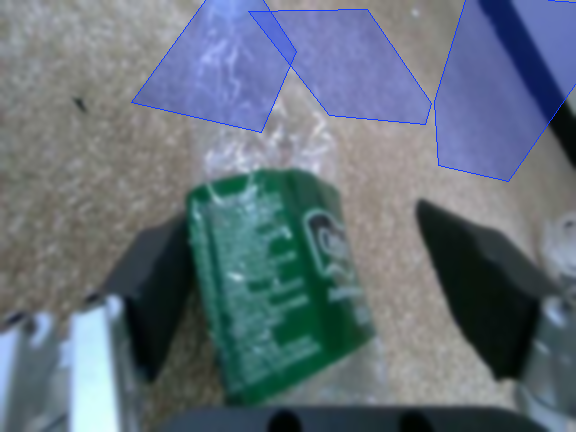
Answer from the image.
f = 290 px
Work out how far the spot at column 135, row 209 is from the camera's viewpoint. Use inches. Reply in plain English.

Depth: 4.2 inches.

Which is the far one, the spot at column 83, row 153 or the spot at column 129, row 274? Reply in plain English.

It would be the spot at column 83, row 153.

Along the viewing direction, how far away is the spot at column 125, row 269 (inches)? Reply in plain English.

Maybe 3.2 inches.

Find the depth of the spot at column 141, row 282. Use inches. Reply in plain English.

Estimated at 3.0 inches.

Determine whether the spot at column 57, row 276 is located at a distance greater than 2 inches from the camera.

yep

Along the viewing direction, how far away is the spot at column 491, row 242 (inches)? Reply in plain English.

Depth: 3.6 inches.

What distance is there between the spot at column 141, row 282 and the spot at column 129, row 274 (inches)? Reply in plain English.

It's about 0.2 inches.

